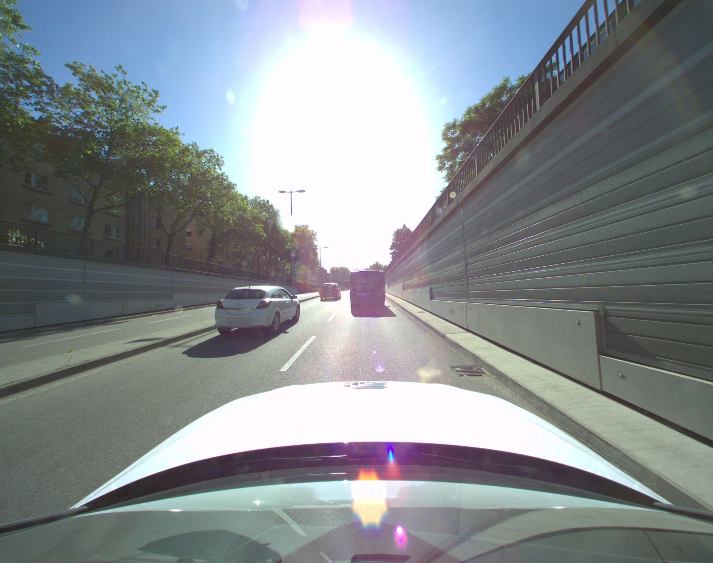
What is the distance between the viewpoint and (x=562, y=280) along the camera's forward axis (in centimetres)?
367

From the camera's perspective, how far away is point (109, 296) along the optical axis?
14.7 meters

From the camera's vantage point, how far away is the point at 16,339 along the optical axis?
384 inches

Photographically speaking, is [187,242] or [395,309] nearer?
[395,309]

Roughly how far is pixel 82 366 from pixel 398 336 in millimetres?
6547

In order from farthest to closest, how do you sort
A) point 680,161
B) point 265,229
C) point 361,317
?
point 265,229 → point 361,317 → point 680,161

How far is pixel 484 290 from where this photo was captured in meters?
6.12

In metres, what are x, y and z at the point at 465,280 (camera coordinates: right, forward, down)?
(2.81, 7.19, 0.01)

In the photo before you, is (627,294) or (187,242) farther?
(187,242)

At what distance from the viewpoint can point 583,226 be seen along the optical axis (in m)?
3.29

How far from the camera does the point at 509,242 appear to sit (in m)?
4.95

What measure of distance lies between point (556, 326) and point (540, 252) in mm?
1108

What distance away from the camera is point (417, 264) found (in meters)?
13.8

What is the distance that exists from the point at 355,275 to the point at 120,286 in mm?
13587

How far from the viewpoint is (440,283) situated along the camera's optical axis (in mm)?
9611

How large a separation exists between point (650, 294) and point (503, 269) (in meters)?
2.69

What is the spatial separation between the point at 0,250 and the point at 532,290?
17.8 metres

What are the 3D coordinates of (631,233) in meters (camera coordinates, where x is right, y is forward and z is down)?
(2.73, 2.70, -0.47)

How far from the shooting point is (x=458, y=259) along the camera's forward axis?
7523 mm

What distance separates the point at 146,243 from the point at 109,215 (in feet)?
16.7

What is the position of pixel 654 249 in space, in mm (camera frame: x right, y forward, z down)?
(2736, 2490, -281)

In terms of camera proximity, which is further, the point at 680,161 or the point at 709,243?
the point at 680,161

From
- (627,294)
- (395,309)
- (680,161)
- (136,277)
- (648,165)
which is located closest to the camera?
(680,161)
